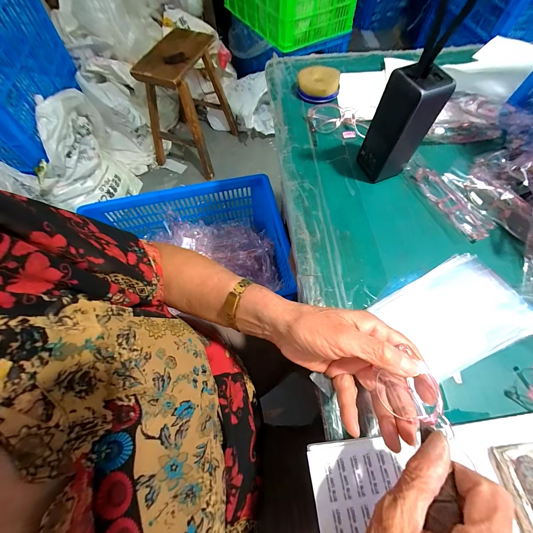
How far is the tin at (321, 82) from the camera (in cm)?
45.1
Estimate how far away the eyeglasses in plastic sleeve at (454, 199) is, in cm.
35.6
